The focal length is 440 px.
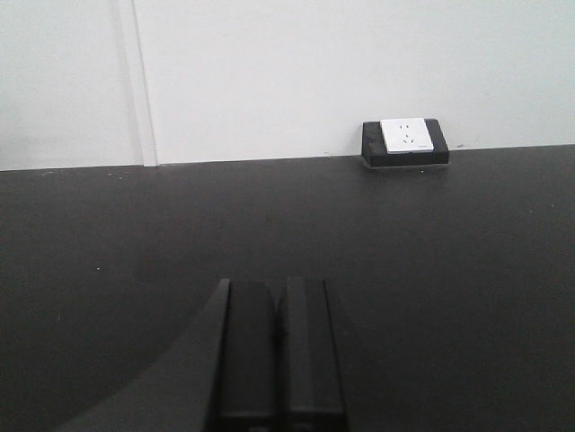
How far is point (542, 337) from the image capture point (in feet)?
1.208

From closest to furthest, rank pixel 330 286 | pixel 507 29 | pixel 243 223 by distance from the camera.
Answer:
pixel 330 286, pixel 243 223, pixel 507 29

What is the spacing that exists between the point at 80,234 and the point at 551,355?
0.537 meters

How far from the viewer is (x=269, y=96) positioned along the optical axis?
0.842m

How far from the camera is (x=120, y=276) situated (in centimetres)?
48.3

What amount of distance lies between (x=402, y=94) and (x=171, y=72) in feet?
1.439

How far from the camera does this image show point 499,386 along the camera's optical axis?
32.1 cm

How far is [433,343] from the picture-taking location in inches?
14.44

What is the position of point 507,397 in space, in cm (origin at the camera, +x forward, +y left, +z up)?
(31.1, -15.9, -13.8)

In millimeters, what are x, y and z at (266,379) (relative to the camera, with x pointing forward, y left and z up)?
(83, 2, -34)

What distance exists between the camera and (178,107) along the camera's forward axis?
83.4cm

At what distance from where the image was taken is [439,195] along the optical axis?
2.221 ft

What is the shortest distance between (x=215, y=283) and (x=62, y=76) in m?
0.556

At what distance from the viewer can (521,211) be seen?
61.4cm

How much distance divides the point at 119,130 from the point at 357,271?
0.568 metres

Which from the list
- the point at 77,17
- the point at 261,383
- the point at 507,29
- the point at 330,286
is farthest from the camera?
the point at 507,29

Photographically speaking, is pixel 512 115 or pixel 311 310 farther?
pixel 512 115

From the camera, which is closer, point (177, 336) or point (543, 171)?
point (177, 336)

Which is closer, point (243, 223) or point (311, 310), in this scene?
point (311, 310)

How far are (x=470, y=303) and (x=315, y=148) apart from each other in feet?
1.709

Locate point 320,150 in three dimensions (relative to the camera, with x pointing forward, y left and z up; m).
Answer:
(0.890, -0.084, 0.094)

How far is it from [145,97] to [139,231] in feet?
1.081

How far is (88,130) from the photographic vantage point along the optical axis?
2.749ft
